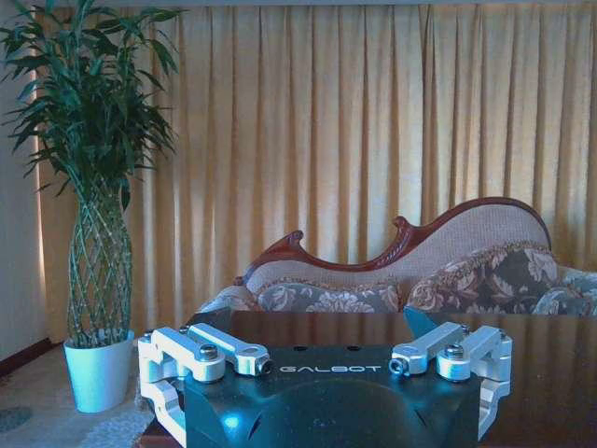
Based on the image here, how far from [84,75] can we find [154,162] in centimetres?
84.0

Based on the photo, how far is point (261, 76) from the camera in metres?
2.472

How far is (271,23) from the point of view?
244.7 cm

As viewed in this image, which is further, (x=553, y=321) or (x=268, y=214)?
(x=268, y=214)

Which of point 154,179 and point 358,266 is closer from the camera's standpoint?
point 358,266

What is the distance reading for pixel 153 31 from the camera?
8.078 ft

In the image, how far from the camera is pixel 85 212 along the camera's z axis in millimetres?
1852

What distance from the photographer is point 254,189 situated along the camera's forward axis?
2526 mm

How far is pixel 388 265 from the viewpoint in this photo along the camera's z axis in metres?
1.990

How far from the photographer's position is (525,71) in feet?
8.052

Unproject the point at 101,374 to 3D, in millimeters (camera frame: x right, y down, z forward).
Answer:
(-995, 734, 1827)

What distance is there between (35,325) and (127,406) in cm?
113.2

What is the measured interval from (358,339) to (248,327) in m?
0.224

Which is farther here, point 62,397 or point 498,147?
point 498,147

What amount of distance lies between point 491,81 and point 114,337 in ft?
9.243

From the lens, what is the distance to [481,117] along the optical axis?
2.486 m

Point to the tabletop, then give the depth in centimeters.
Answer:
(550, 374), 54.3 centimeters

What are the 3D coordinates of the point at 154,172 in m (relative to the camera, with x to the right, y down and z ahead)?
(-1.002, -0.386, 2.527)
